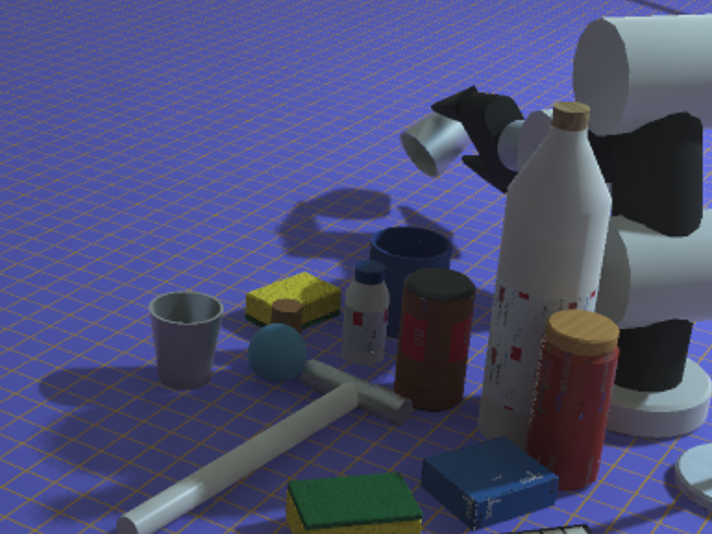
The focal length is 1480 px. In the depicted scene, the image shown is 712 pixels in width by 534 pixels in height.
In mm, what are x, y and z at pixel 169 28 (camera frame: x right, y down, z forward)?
(-318, -406, 2502)

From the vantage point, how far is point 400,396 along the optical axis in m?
1.358

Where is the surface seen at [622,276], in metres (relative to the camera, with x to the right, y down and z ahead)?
(0.233, 0.008, 1.321)

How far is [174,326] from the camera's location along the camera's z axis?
1350 mm

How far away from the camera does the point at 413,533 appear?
117.6 centimetres

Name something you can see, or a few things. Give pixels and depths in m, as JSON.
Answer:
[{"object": "can", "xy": [433, 339], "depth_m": 1.352}, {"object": "sponge", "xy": [302, 291], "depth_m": 1.533}, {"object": "ball", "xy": [276, 353], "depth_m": 1.382}]

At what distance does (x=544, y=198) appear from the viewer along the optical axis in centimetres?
124.1

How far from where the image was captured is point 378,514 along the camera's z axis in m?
1.165

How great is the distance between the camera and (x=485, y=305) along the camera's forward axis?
1605mm

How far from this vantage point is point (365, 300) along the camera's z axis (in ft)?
4.704

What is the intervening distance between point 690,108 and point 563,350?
25.7cm

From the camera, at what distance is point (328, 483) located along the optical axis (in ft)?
3.936
